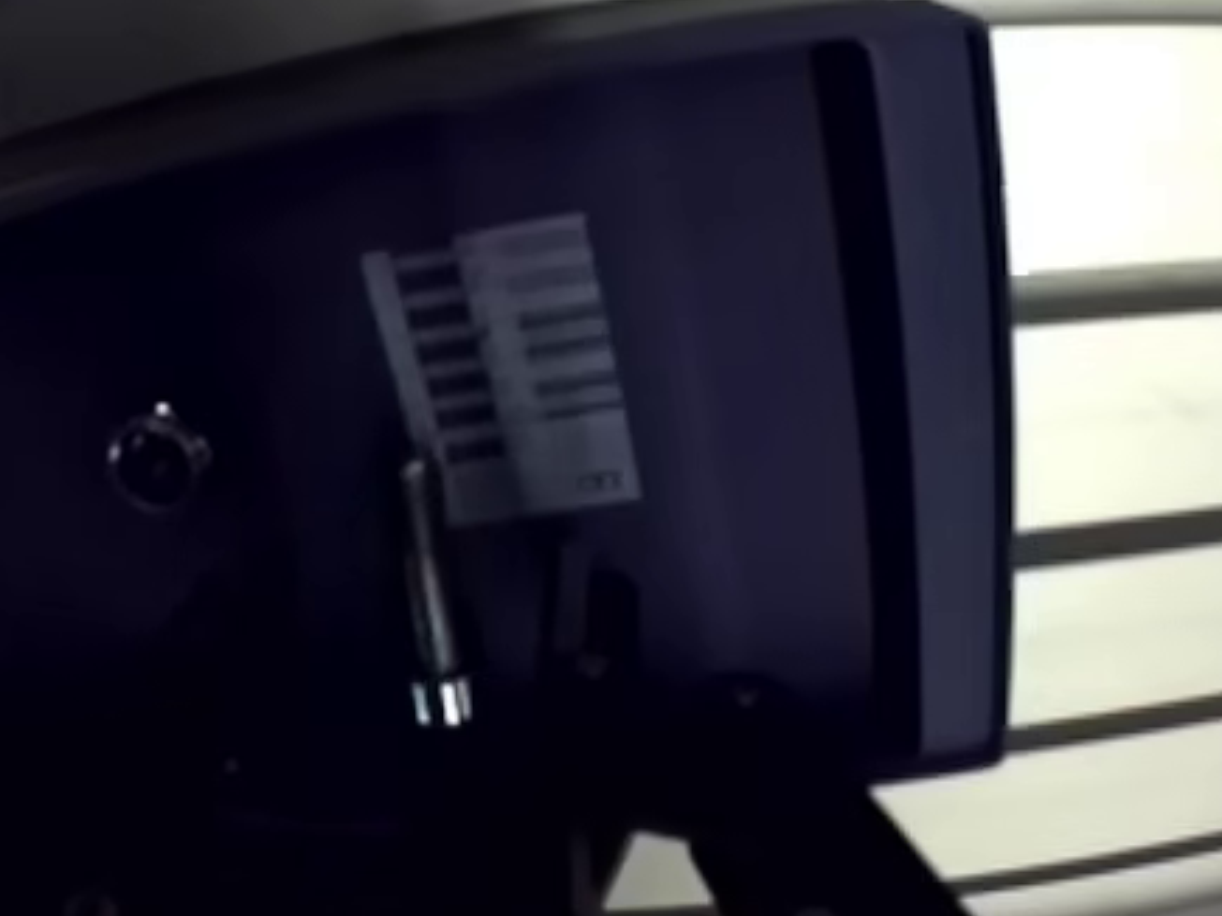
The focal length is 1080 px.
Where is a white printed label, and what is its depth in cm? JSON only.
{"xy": [490, 307], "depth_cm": 16.4}
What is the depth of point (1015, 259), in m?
0.163
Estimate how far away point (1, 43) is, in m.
0.150
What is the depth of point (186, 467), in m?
0.172
